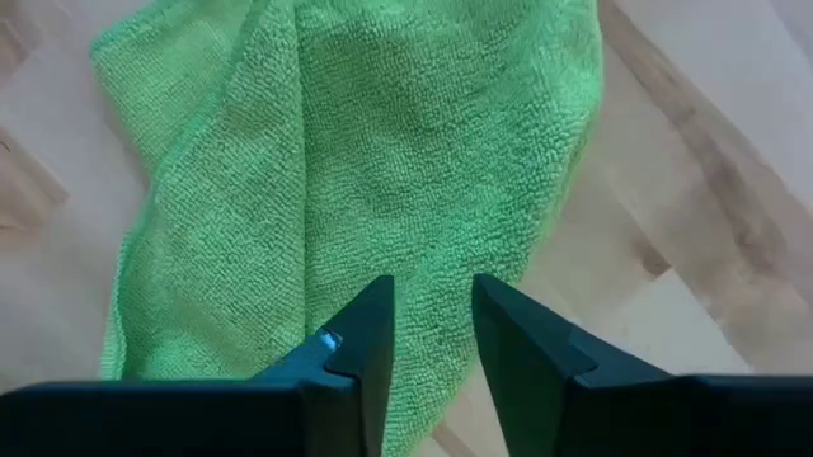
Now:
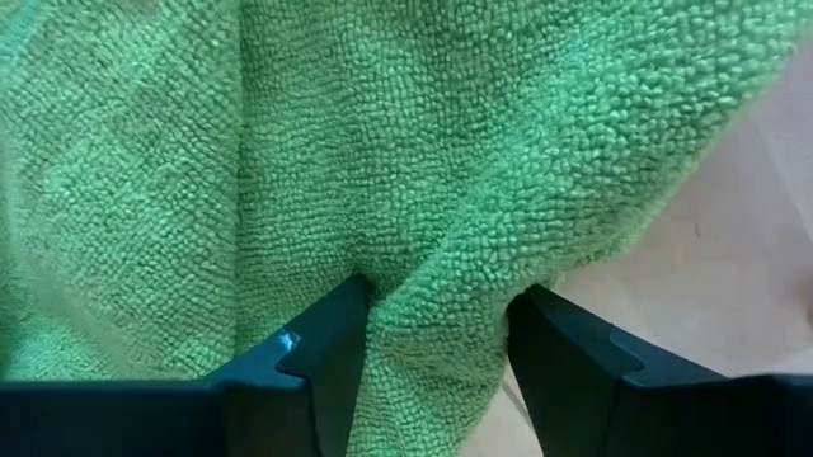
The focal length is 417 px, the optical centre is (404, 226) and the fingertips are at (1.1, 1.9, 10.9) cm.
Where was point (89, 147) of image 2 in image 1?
[215, 215]
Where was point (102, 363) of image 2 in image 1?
[214, 355]
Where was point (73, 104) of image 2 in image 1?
[206, 191]
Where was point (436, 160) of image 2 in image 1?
[424, 197]
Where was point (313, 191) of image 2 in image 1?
[348, 225]
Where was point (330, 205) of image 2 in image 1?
[358, 232]
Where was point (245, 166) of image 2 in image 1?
[308, 216]
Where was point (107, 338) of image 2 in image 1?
[225, 333]
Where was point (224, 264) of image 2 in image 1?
[298, 278]
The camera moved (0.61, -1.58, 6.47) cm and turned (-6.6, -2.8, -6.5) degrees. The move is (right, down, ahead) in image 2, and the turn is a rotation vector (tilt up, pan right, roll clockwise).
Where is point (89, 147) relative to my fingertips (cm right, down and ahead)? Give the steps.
Same point in image 1: (215, 215)
Lens distortion: small
Corrected for the turn = (215, 215) rotated by (6.6, 2.8, 6.5) degrees = (242, 147)
Shift in x = 242 - 89 = 153 px
Pixels from centre = 242 - 404 = -162 px
Depth = (focal length · move right - pixels from centre · move ahead) / shift = (417 · 0.61 - (-162) · 6.47) / 153 = (254.37 - (-1048.14)) / 153 = 1302.51 / 153 = 8.5 cm
Right of the camera = (x - centre x) · depth / focal length = (89 - 404) · 8.5 / 417 = -6.4 cm
Down from the camera = (y - centre y) · depth / focal length = (147 - 226) · 8.5 / 417 = -1.6 cm
From the fingertips = (right, down, depth) - fingertips = (-6.4, -1.6, 8.5) - (1.1, 1.9, 10.9) = (-7.5, -3.5, -2.4) cm
Between the fingers? no
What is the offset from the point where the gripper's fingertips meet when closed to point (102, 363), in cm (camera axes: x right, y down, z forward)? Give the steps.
Same point in image 1: (214, 355)
Lens distortion: small
Corrected for the turn = (214, 355) rotated by (6.6, 2.8, 6.5) degrees = (232, 282)
Shift in x = 232 - 102 = 130 px
Pixels from centre = 232 - 404 = -172 px
Depth = (focal length · move right - pixels from centre · move ahead) / shift = (417 · 0.61 - (-172) · 6.47) / 130 = (254.37 - (-1112.84)) / 130 = 1367.21 / 130 = 10.5 cm
Right of the camera = (x - centre x) · depth / focal length = (102 - 404) · 10.5 / 417 = -7.6 cm
Down from the camera = (y - centre y) · depth / focal length = (363 - 226) · 10.5 / 417 = 3.4 cm
From the fingertips = (right, down, depth) - fingertips = (-7.6, 3.4, 10.5) - (1.1, 1.9, 10.9) = (-8.7, 1.5, -0.4) cm
Between the fingers? no
